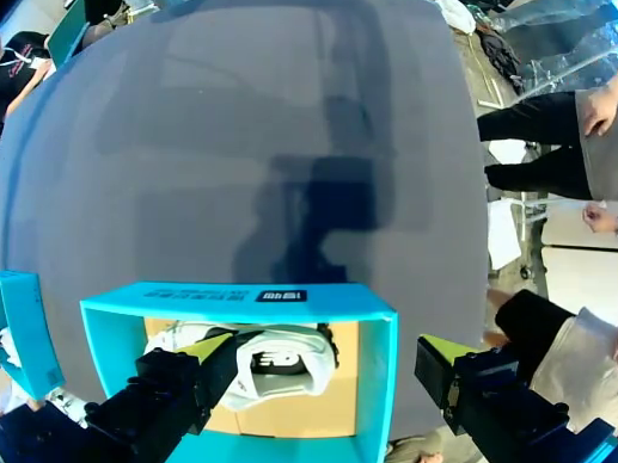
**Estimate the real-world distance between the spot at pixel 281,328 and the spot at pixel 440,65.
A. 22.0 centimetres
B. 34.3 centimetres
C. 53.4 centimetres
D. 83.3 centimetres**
C

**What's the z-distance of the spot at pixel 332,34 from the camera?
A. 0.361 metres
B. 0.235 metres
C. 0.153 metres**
A

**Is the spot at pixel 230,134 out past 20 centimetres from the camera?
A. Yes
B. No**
A

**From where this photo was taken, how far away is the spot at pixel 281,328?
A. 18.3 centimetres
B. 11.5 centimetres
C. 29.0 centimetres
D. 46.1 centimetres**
C

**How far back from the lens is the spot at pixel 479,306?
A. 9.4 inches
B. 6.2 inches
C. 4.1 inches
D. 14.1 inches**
D

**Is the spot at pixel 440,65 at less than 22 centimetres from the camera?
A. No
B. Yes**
A

